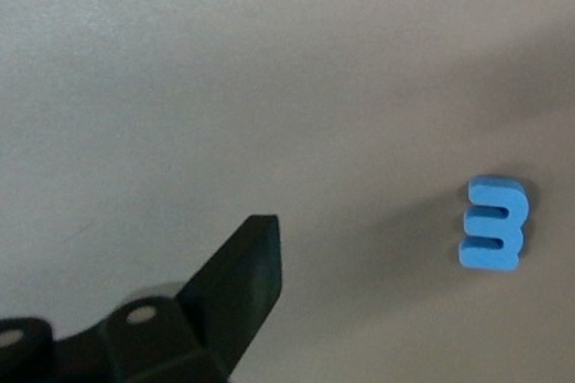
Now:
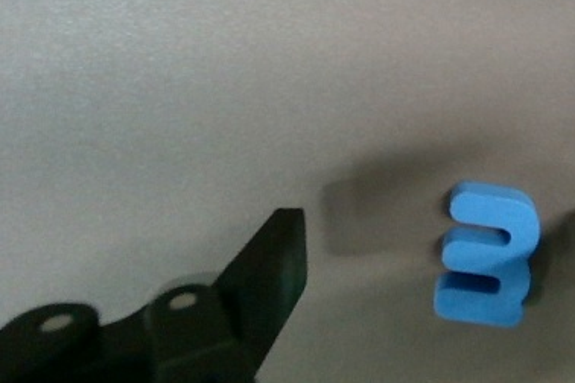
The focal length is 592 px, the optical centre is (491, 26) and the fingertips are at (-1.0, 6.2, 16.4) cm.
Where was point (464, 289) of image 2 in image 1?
[479, 247]
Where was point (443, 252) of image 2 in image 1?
[464, 224]
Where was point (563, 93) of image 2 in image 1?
[542, 117]
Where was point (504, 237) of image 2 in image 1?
[505, 213]
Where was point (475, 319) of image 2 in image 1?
[486, 266]
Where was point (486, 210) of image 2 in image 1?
[493, 196]
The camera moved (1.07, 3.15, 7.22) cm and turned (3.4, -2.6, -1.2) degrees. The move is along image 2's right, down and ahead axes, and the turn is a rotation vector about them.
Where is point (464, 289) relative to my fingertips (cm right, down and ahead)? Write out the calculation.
Match in image 1: (479, 247)
Lens distortion: small
Corrected for the turn = (479, 247) rotated by (-3.4, 2.6, 1.2) degrees = (501, 288)
Disparity in x = 501 - 464 = 37 px
Pixels from centre = 501 - 491 = 10 px
Depth = (focal length * move right - pixels from centre * move ahead) / disparity = (592 * 1.07 - 10 * 7.22) / 37 = (633.44 - 72.2) / 37 = 561.24 / 37 = 15.2 cm
Right of the camera = (x - centre x) * depth / focal length = (464 - 491) * 15.2 / 592 = -0.7 cm
Down from the camera = (y - centre y) * depth / focal length = (289 - 26) * 15.2 / 592 = 6.8 cm
Offset = (right, down, depth) - fingertips = (-0.7, 6.8, 15.2) - (-1.0, 6.2, 16.4) = (0.3, 0.6, -1.2) cm
Would closing now pinch that exact spot? yes
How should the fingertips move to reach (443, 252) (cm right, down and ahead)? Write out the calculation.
Match in image 1: (464, 224)
Lens distortion: small
Corrected for the turn = (464, 224) rotated by (-3.4, 2.6, 1.2) degrees = (486, 263)
Disparity in x = 486 - 443 = 43 px
Pixels from centre = 486 - 491 = -5 px
Depth = (focal length * move right - pixels from centre * move ahead) / disparity = (592 * 1.07 - (-5) * 7.22) / 43 = (633.44 - (-36.1)) / 43 = 669.54 / 43 = 15.6 cm
Right of the camera = (x - centre x) * depth / focal length = (443 - 491) * 15.6 / 592 = -1.3 cm
Down from the camera = (y - centre y) * depth / focal length = (252 - 26) * 15.6 / 592 = 6.0 cm
Offset = (right, down, depth) - fingertips = (-1.3, 6.0, 15.6) - (-1.0, 6.2, 16.4) = (-0.3, -0.2, -0.8) cm
Would closing now pinch that exact spot? yes
